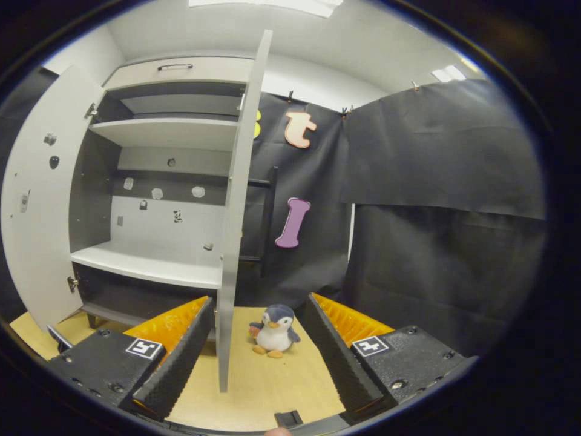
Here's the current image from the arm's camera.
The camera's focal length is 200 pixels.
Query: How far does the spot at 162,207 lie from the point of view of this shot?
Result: about 22.8 inches
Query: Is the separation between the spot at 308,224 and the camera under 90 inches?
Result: yes
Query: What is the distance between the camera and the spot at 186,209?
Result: about 23.9 inches
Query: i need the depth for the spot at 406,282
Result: about 27.8 inches
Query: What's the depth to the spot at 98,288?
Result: about 14.9 inches
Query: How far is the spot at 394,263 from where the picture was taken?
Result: about 30.8 inches
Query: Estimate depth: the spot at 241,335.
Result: about 25.0 inches
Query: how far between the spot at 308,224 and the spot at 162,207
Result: about 29.0 inches
